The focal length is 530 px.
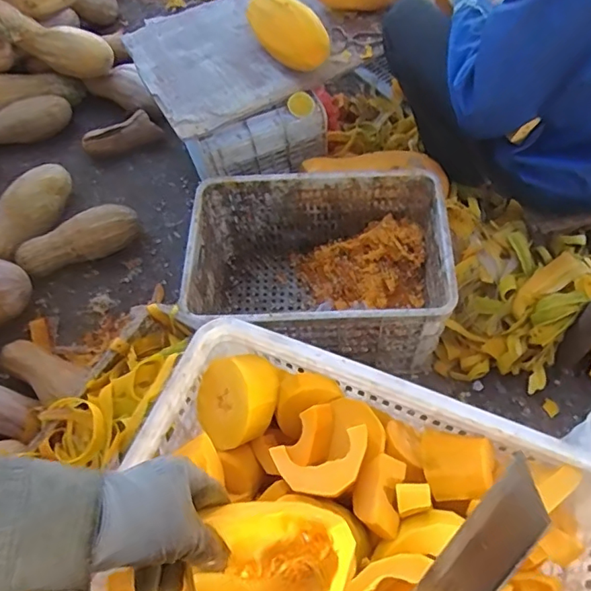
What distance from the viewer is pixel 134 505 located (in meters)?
0.347

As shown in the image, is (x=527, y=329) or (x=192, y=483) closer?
(x=192, y=483)

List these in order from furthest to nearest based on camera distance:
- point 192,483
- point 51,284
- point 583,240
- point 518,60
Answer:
point 51,284, point 583,240, point 518,60, point 192,483

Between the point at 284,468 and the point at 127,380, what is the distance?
0.458 metres

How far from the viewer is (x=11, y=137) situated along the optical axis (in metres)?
1.779

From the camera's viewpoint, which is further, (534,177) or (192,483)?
(534,177)

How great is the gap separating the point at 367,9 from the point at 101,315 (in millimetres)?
1059

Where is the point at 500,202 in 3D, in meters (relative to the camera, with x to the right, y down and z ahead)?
(0.544, -0.247, 1.403)

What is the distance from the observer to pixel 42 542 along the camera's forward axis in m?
0.322

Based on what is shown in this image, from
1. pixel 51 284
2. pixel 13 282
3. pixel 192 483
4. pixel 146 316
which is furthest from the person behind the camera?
pixel 51 284

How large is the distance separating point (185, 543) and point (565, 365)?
1057mm

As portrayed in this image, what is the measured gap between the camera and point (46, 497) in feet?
1.098

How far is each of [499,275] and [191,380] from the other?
818 mm

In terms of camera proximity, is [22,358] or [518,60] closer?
[518,60]

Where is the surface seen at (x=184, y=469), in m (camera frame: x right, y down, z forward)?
(-0.084, 0.132, 0.395)

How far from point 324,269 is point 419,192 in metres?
0.298

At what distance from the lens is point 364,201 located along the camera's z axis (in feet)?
4.135

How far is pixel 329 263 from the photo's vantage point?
1.340 m

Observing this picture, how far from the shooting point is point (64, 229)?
1.451m

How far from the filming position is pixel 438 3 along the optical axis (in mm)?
1327

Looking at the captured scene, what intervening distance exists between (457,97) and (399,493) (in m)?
0.761

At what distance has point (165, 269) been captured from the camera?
1469mm

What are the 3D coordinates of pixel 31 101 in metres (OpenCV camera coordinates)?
(-0.840, -0.616, 1.721)
